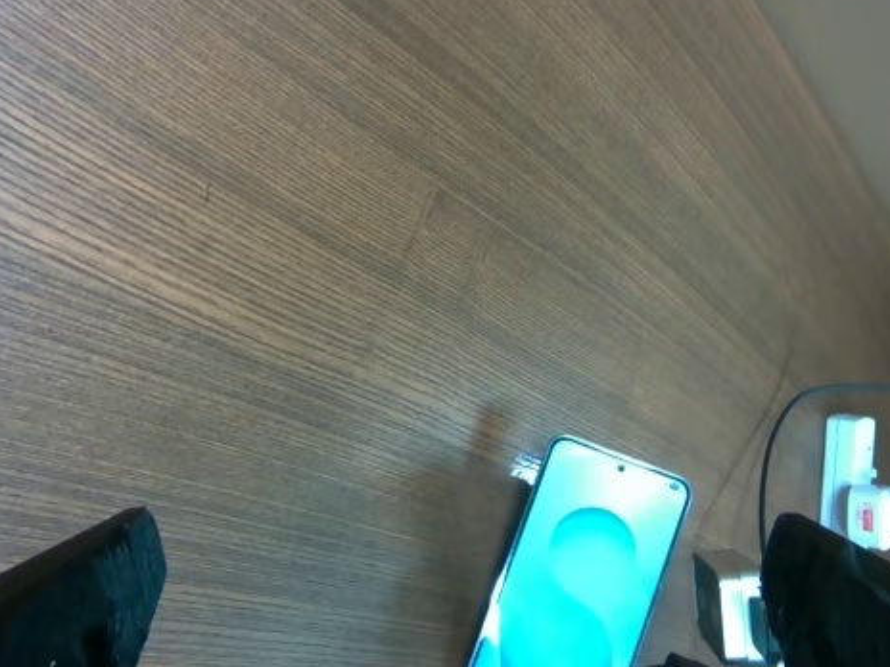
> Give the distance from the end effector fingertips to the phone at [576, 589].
about 20.3 cm
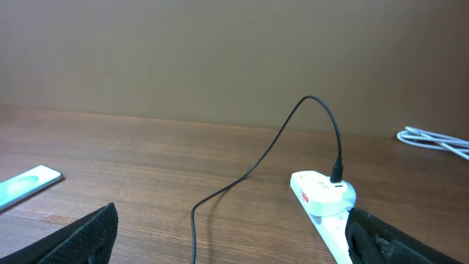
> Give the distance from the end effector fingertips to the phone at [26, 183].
about 44.8 cm
